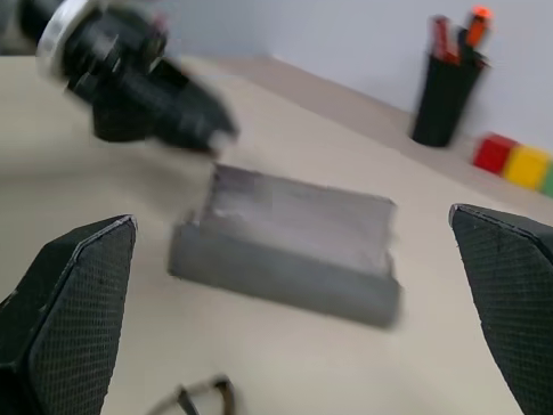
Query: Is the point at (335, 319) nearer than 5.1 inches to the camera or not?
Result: no
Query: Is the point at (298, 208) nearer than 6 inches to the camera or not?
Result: no
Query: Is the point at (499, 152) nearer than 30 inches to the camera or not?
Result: yes
